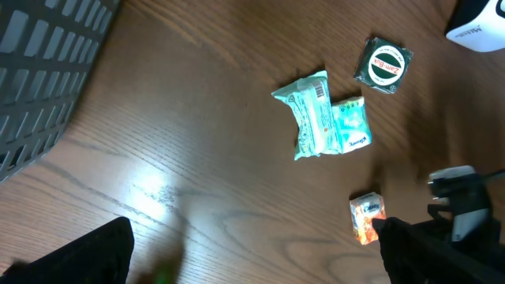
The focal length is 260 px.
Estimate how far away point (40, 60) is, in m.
0.20
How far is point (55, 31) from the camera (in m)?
0.20
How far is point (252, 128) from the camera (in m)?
0.38
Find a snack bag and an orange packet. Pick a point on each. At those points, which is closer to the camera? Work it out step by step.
Snack bag: at (304, 95), depth ≈ 34.5 cm
Orange packet: at (367, 205), depth ≈ 40.6 cm
Depths: 34.5 < 40.6
Closer to the camera: snack bag
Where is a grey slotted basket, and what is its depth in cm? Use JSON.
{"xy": [53, 30], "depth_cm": 20.0}
